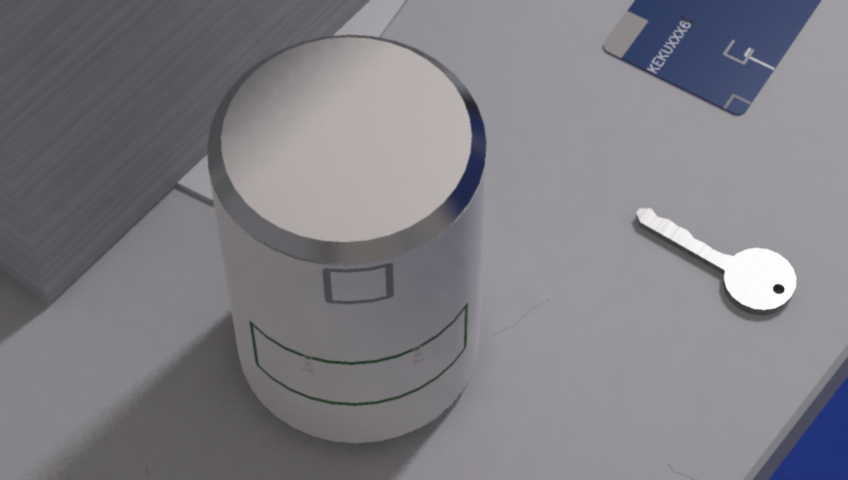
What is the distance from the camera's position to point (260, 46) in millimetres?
653

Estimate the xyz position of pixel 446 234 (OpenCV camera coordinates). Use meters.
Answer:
(0.006, -0.001, 0.528)

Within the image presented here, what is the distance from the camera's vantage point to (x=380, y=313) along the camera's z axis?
1.779 ft

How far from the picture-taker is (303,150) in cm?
53.3

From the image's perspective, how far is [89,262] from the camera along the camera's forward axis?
64.0 centimetres

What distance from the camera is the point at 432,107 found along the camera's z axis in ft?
1.773

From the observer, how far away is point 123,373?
623 millimetres

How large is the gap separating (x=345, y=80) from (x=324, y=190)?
3.6cm

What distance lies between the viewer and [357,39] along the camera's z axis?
1.814 ft

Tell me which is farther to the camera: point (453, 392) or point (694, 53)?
point (694, 53)

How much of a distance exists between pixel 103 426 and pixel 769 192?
0.225 m

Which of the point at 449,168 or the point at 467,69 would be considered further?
the point at 467,69

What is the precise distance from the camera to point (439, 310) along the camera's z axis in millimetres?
557

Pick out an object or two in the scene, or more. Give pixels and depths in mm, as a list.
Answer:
- key [739,271]: 637 mm

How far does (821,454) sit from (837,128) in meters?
0.858

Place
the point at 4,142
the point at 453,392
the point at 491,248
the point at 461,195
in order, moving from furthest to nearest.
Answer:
the point at 491,248 → the point at 453,392 → the point at 4,142 → the point at 461,195

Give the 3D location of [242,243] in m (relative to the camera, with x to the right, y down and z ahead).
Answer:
(-0.048, 0.001, 0.533)

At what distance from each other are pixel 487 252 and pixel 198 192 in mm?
95
